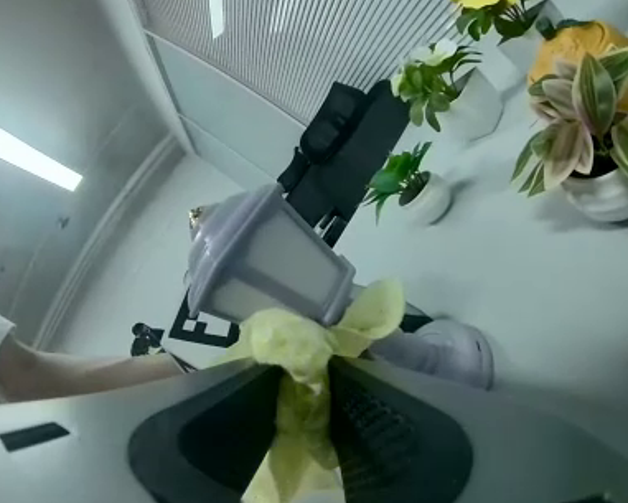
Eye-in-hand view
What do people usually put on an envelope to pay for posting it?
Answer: A postage stamp
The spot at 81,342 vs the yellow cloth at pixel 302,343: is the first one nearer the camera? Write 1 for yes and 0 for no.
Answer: 0
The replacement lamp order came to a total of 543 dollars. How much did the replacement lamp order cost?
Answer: The order cost 543 dollars.
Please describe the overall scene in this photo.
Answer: A tilted, wide-angle view shows a dark gripper holding a pale yellow cloth above a white surface. A grey lantern-shaped object lies just beyond it, with several potted plants to the right. Part of a person's arm is at the left, and bright strip lights are overhead.
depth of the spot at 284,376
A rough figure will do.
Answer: 102 mm
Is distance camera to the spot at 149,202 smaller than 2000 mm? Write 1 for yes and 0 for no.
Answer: 0
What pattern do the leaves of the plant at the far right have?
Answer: Lengthwise stripes
